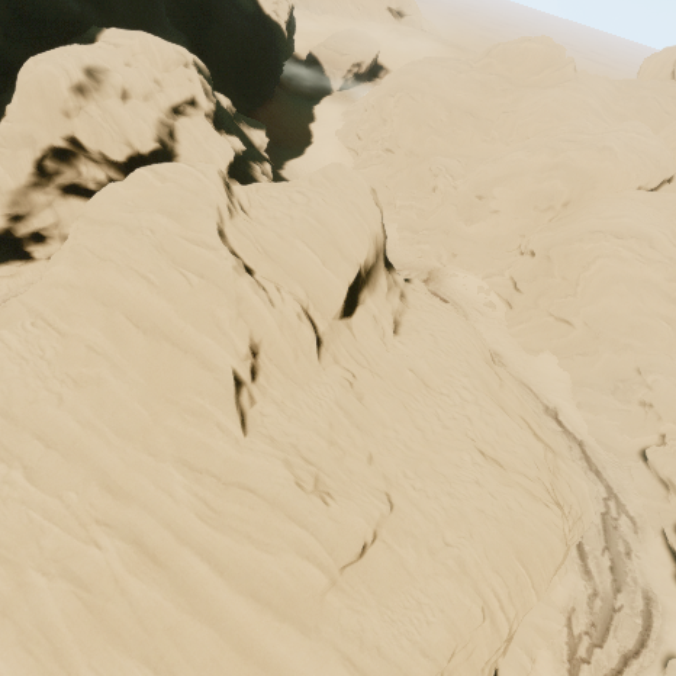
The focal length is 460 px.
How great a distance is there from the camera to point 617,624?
66.6 ft

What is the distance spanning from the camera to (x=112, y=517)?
13148mm

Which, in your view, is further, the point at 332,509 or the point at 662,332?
the point at 662,332

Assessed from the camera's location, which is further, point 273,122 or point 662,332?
point 273,122

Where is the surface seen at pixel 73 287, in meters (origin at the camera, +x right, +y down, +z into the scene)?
(-8.84, -1.59, 16.83)

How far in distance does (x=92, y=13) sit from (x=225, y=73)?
17.2m

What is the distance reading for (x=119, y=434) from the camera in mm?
14450

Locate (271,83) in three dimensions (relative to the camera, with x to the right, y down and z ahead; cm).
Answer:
(-728, -2926, 5743)

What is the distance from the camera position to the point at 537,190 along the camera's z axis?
35675mm

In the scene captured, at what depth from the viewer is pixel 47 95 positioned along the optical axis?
90.1ft

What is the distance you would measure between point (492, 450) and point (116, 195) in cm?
1768

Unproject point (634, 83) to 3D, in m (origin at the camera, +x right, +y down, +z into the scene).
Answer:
(29.02, -24.62, 44.61)

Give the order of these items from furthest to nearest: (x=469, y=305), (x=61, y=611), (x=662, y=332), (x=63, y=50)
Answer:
(x=469, y=305), (x=63, y=50), (x=662, y=332), (x=61, y=611)

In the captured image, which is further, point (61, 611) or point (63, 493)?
point (63, 493)

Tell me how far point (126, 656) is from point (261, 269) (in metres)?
12.6

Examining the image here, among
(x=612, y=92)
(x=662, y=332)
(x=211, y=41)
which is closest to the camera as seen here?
(x=662, y=332)

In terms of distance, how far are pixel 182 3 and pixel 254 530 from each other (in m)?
58.1

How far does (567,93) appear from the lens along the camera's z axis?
1596 inches

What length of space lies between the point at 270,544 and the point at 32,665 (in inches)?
244

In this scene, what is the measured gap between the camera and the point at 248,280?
54.5 ft

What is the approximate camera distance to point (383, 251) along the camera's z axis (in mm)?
23422

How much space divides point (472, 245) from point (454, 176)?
6.92 meters

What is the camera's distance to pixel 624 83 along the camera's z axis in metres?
44.7
